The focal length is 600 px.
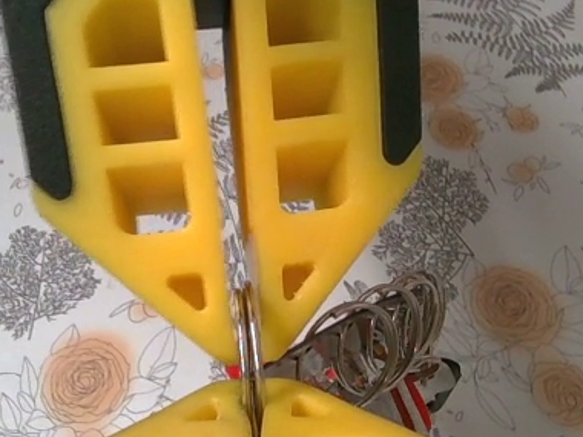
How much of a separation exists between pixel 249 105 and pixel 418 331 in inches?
4.80

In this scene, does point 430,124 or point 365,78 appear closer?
point 365,78

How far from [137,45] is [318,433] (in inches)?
2.44

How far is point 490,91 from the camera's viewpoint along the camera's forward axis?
356 millimetres

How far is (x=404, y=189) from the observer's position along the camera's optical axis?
0.304ft

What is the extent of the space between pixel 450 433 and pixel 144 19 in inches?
8.60

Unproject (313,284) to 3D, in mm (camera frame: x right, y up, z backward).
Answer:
(3, -10, -92)

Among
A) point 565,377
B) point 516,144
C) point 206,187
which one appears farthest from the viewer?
point 516,144

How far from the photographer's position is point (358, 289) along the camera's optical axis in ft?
0.940

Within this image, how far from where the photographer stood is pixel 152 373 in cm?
26.2

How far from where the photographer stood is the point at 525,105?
0.351 meters

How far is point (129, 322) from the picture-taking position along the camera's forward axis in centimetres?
27.4

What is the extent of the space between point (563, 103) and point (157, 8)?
0.323 m

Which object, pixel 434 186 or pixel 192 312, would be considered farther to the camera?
pixel 434 186

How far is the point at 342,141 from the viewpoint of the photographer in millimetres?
90

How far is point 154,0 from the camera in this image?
0.083 metres

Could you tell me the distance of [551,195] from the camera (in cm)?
31.7

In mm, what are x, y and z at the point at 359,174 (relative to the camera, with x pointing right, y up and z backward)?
(10, 7, -91)

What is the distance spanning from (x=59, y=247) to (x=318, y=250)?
0.773ft

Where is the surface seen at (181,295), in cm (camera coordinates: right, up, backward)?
(-1.6, -1.1, -8.9)

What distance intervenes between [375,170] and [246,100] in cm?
2.2

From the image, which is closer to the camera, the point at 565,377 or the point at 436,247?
the point at 565,377

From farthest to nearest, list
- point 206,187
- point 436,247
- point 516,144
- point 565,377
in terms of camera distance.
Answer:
point 516,144
point 436,247
point 565,377
point 206,187
